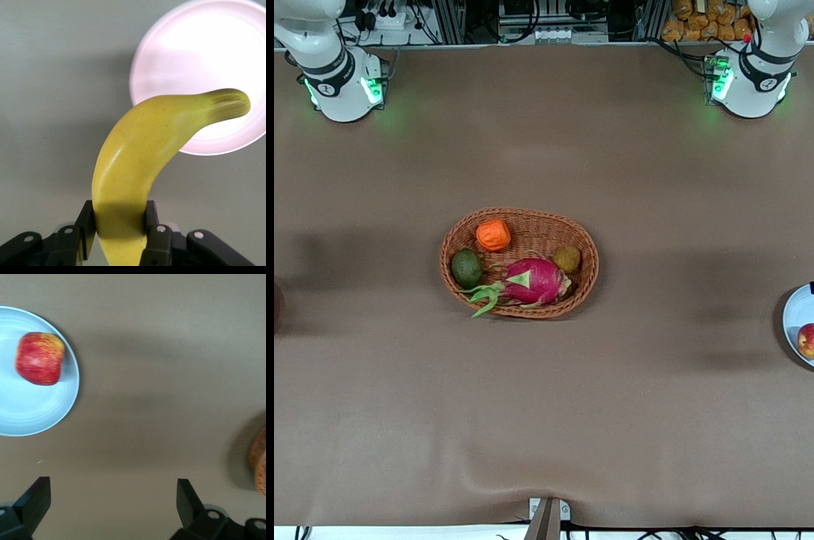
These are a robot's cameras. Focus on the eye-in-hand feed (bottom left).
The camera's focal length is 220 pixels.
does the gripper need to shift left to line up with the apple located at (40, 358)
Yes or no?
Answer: yes
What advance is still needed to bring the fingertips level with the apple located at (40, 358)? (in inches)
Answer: 4.9
